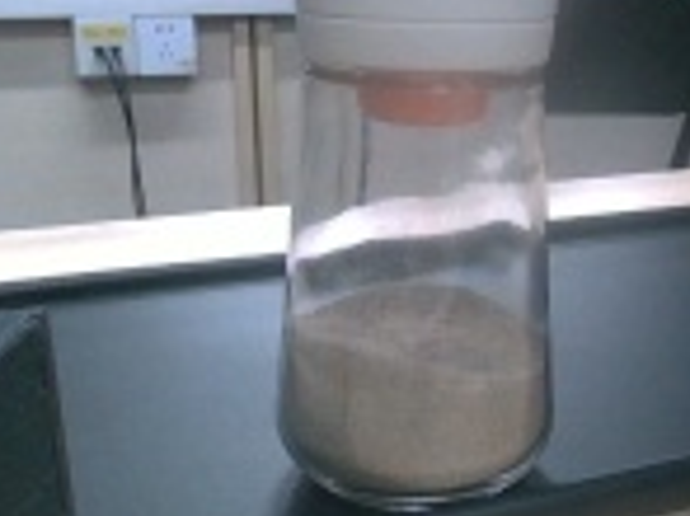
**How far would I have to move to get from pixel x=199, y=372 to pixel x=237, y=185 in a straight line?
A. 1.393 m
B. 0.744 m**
A. 1.393 m

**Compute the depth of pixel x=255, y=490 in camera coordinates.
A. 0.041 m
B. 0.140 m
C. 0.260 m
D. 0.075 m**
C. 0.260 m

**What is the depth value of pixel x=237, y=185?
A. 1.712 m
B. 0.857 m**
A. 1.712 m

